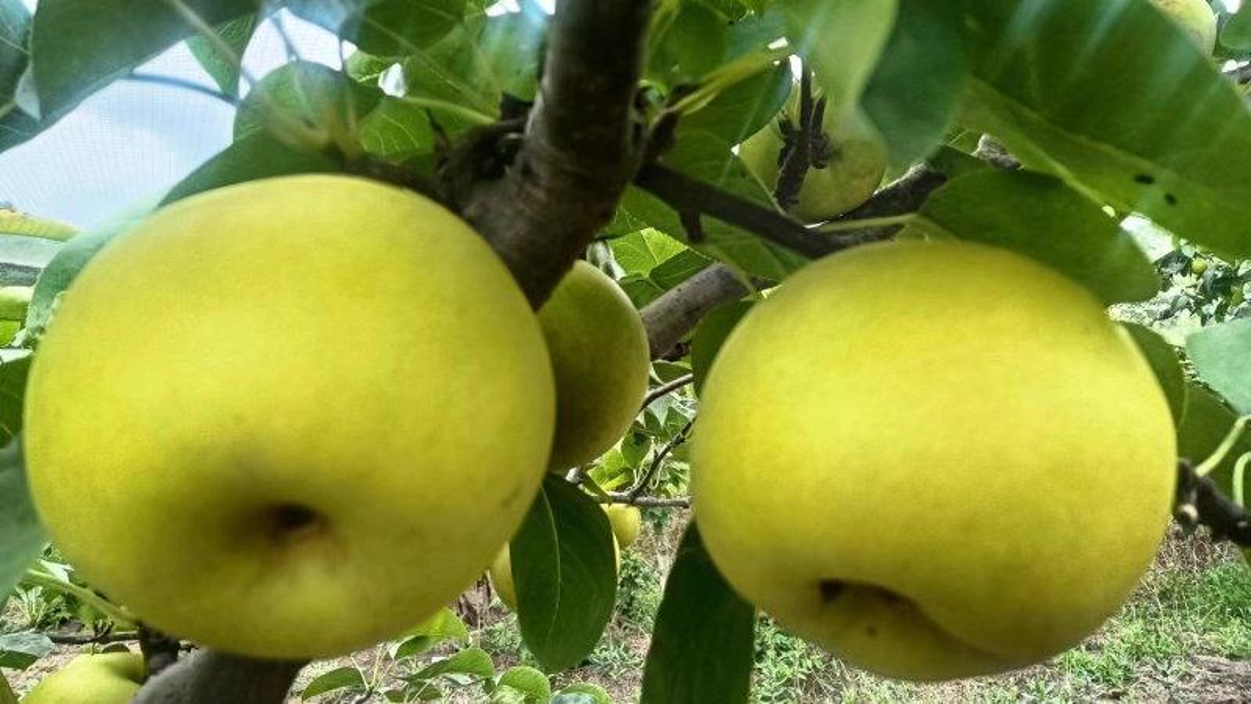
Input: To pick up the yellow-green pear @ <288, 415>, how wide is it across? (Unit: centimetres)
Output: 8.9 cm
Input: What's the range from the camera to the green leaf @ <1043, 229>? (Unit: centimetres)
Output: 32.6 cm
